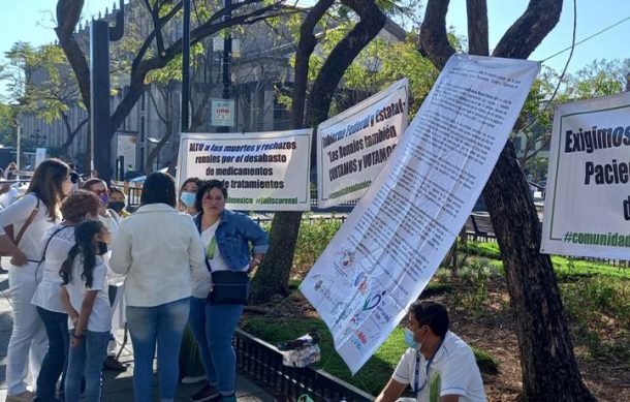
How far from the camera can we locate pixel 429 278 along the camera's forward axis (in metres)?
3.07

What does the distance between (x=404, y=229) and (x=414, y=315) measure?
47 centimetres

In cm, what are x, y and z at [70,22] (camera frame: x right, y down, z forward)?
(-433, -317, 1273)

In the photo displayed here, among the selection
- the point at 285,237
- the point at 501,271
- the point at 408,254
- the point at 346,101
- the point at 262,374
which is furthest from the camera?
the point at 346,101

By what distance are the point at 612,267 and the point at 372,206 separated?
10465 millimetres

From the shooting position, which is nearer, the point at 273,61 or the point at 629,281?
the point at 629,281

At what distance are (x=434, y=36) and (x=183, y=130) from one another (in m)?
5.29

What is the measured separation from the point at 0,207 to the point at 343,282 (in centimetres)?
610

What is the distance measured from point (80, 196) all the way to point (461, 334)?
4.37 meters

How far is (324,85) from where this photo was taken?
8812mm

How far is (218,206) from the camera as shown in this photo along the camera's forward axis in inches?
204

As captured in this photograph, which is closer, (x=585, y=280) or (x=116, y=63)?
(x=585, y=280)

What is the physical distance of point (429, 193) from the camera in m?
3.36

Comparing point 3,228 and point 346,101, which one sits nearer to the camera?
point 3,228

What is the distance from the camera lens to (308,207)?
22.1 feet

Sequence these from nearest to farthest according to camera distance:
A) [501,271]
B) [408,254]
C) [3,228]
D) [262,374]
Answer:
[408,254]
[3,228]
[262,374]
[501,271]

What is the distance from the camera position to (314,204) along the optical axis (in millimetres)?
29188

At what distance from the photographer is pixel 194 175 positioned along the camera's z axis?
732cm

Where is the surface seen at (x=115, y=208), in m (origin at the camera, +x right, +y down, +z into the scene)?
(-1.88, 0.07, 6.76)

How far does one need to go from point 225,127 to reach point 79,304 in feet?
25.0

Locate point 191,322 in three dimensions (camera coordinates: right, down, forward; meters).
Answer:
(-0.90, 0.89, 5.25)

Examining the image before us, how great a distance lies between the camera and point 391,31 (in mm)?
20234

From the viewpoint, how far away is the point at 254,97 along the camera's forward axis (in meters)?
44.3
